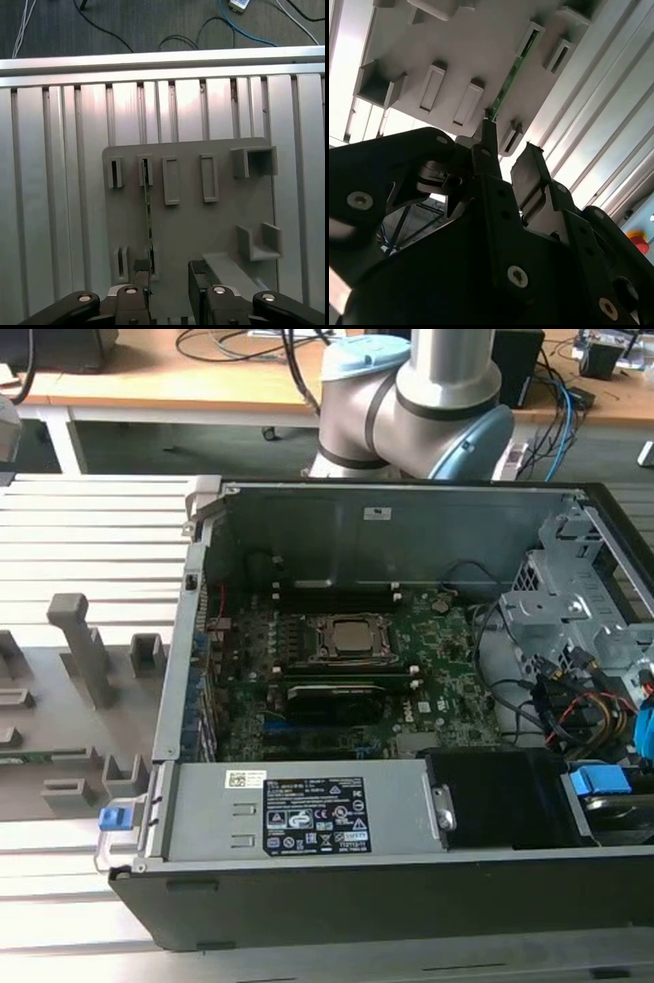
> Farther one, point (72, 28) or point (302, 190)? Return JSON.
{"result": "point (72, 28)"}
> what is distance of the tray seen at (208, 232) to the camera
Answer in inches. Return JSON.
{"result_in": 13.3}
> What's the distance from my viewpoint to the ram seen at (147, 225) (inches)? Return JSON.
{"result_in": 12.8}
